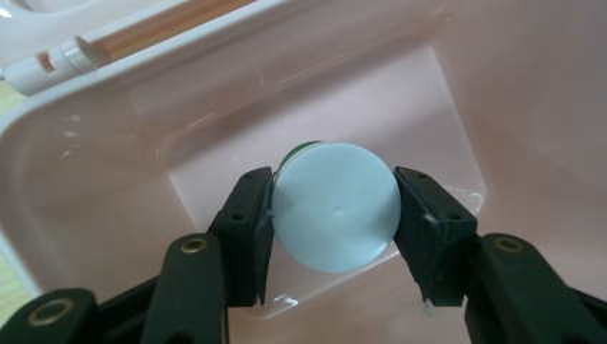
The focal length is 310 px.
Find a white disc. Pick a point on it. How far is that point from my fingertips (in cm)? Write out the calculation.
Where the fingertips would meet: pixel (330, 192), depth ≈ 11.4 cm
White disc: pixel (335, 197), depth ≈ 9.0 cm
Ahead = object depth - fingertip depth = 9.0 - 11.4 = -2.4 cm
Right of the fingertips ≈ 0.0 cm
Down from the fingertips ≈ 0.0 cm
Distance = √(ahead² + right² + down²) = √((-2.4)² + 0.0² + 0.0²) = 2.4 cm
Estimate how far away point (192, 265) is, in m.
0.061
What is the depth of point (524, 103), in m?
0.176
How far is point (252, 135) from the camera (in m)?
0.210
